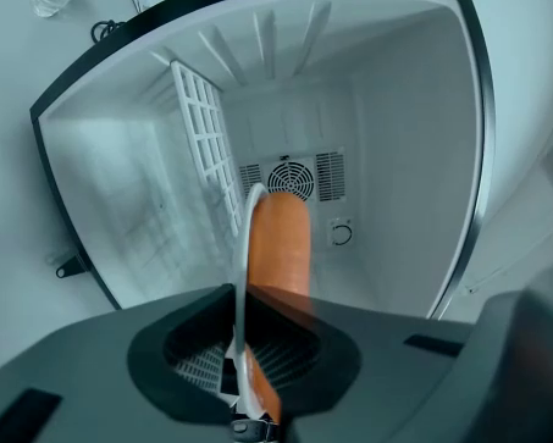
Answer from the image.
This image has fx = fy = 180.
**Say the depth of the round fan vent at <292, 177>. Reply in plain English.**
The depth at the round fan vent at <292, 177> is 32.6 cm.

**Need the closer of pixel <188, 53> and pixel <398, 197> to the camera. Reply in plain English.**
Pixel <188, 53> and pixel <398, 197> differ in depth, and the closer of them is pixel <188, 53>.

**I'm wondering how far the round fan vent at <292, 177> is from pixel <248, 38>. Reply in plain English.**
distance from pixel <248, 38> to the round fan vent at <292, 177> is roughly 23.7 cm

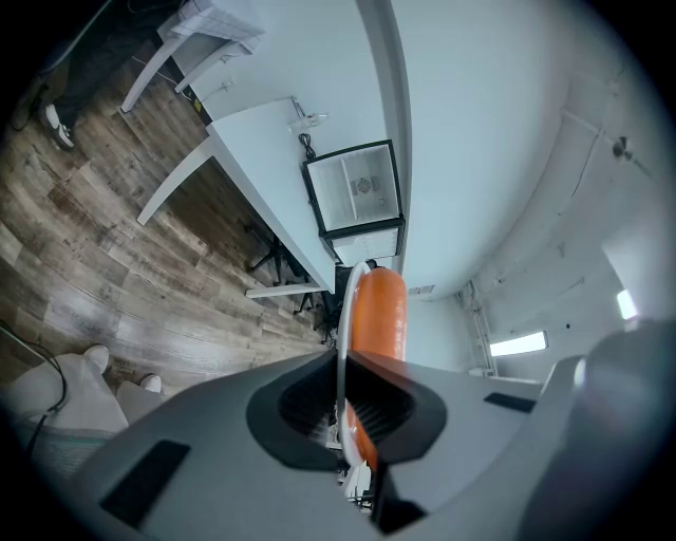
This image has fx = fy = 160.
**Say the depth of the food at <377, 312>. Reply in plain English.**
The depth at the food at <377, 312> is 12.9 cm.

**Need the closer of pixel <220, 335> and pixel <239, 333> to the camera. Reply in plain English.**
Pixel <220, 335> and pixel <239, 333> differ in depth, and the closer of them is pixel <220, 335>.

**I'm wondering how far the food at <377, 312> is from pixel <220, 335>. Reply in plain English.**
distance from pixel <220, 335> to the food at <377, 312> is roughly 118.9 cm

